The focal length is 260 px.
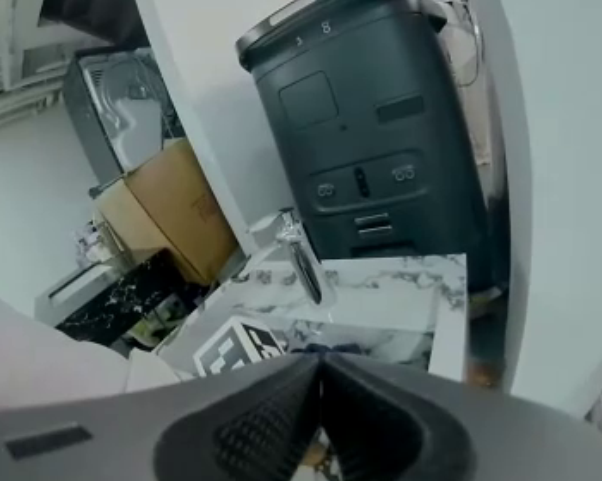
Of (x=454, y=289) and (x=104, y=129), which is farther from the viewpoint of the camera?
(x=104, y=129)

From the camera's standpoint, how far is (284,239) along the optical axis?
0.364 meters

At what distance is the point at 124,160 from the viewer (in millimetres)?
1289

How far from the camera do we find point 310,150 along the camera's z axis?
69.2 cm

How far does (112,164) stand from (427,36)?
1.642 metres

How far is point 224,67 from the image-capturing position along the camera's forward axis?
786mm

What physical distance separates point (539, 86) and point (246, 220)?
2.739ft

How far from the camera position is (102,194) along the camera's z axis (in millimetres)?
849

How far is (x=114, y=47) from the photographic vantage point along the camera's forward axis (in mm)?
1162

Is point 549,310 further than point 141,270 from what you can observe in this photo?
No

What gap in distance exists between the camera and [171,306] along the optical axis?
1290mm

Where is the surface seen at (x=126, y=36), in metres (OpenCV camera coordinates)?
(-1.467, -1.636, 1.570)

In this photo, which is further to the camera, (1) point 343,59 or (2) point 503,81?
(1) point 343,59

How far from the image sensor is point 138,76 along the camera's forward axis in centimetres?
129.6

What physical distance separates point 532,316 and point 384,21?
645mm

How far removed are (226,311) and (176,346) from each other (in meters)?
0.116

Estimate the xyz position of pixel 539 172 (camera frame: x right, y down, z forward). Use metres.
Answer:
(0.269, -0.075, 0.220)
